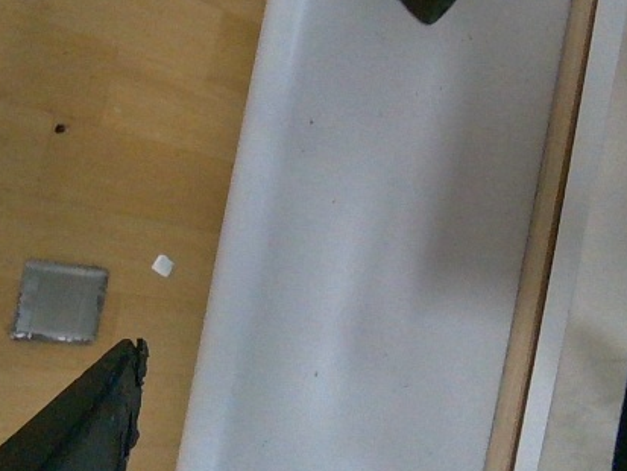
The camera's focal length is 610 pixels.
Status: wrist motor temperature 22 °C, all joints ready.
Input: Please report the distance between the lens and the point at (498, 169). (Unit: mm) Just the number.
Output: 297
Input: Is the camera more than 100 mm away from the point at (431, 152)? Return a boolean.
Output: True
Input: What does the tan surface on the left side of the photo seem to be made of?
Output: Wood
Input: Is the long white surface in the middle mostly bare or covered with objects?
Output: Mostly bare
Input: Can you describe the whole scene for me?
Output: The camera looks down at a light wooden surface on the left, with a grey square piece and a tiny white piece lying on it. Next to it is a long white surface with a few small dark specks, bordered on the right by a thin brown strip and more pale material. Dark gripper-like tips poke in at the lower left and the top.
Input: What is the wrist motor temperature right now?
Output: The wrist motor temperature is 22 °C.
